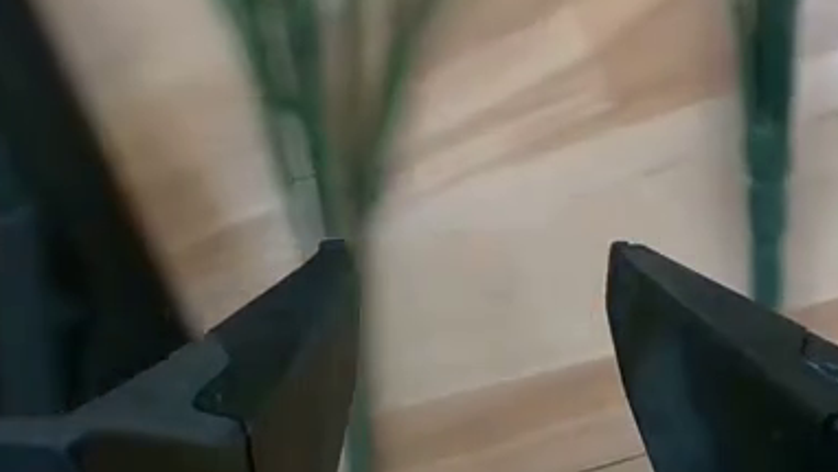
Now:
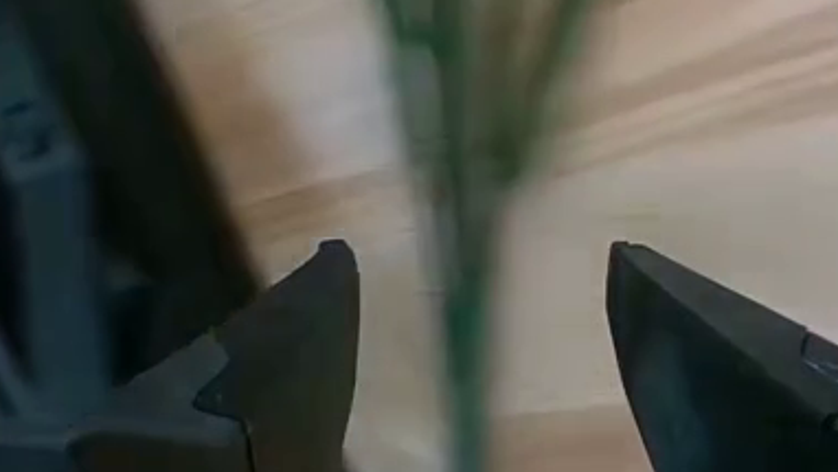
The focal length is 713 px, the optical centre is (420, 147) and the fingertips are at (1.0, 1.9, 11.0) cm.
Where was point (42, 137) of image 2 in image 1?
[3, 199]
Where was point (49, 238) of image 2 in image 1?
[8, 281]
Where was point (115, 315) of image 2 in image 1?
[64, 347]
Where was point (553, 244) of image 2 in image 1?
[403, 263]
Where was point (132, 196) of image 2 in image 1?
[75, 243]
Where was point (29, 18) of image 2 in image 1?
out of view
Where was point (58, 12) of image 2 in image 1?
[16, 102]
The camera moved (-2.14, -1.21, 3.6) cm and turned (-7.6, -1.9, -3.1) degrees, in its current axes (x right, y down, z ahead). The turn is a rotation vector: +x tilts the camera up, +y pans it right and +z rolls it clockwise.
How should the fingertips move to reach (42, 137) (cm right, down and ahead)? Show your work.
Same point in image 1: (3, 199)
Lens distortion: small
With the camera's turn undone = (3, 199) rotated by (7.6, 1.9, 3.1) degrees = (34, 83)
Parallax in y = 83 - 137 = -54 px
Pixels from centre = 83 - 147 = -64 px
Depth = (focal length * move down - pixels from centre * move ahead) / parallax = (713 * (-1.21) - (-64) * 3.6) / (-54) = (-862.73 - (-230.4)) / (-54) = -632.33 / (-54) = 11.7 cm
Right of the camera = (x - centre x) * depth / focal length = (42 - 420) * 11.7 / 713 = -6.2 cm
Down from the camera = (y - centre y) * depth / focal length = (137 - 147) * 11.7 / 713 = -0.2 cm
Offset = (right, down, depth) - fingertips = (-6.2, -0.2, 11.7) - (1.0, 1.9, 11.0) = (-7.2, -2.1, 0.7) cm
Is that point where the fingertips would close? no
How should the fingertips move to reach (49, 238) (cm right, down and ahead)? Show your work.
Same point in image 1: (8, 281)
Lens distortion: small
With the camera's turn undone = (8, 281) rotated by (7.6, 1.9, 3.1) degrees = (40, 162)
Parallax in y = 162 - 238 = -76 px
Pixels from centre = 162 - 147 = 15 px
Depth = (focal length * move down - pixels from centre * move ahead) / parallax = (713 * (-1.21) - 15 * 3.6) / (-76) = (-862.73 - 54) / (-76) = -916.73 / (-76) = 12.1 cm
Right of the camera = (x - centre x) * depth / focal length = (49 - 420) * 12.1 / 713 = -6.3 cm
Down from the camera = (y - centre y) * depth / focal length = (238 - 147) * 12.1 / 713 = 1.5 cm
Offset = (right, down, depth) - fingertips = (-6.3, 1.5, 12.1) - (1.0, 1.9, 11.0) = (-7.3, -0.4, 1.1) cm
Is that point where the fingertips would close? no
